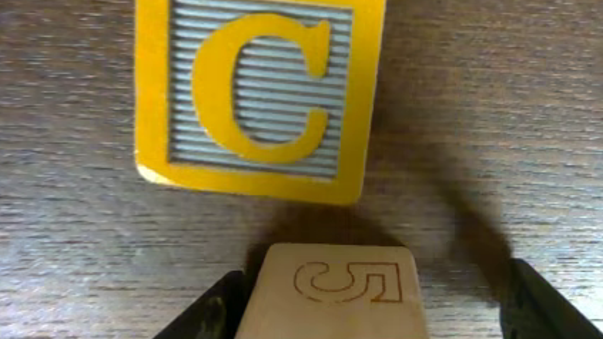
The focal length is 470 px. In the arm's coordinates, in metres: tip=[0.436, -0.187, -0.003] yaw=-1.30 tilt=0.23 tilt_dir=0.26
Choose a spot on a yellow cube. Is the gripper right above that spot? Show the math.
Yellow cube: pixel (260, 26)
Spot straight below the gripper: (358, 297)
Error right in the picture ≈ -0.012 m
Error up in the picture ≈ 0.054 m
Picture right, in the arm's axes = (cos(yaw), sin(yaw)) = (cos(-1.30), sin(-1.30)) = (0.267, -0.964)
Picture up, in the arm's axes = (-sin(yaw), cos(yaw)) = (0.964, 0.267)
Move = error right * picture right + error up * picture up = -0.012 * (0.267, -0.964) + 0.054 * (0.964, 0.267) = (0.049, 0.026) m
New position = tip + move = (0.436, -0.187) + (0.049, 0.026) = (0.485, -0.161) m
Length of the move = sqrt(0.049^2 + 0.026^2) = 0.055 m
Lined up (within 0.02 m)? 0.055 >= 0.02, so no
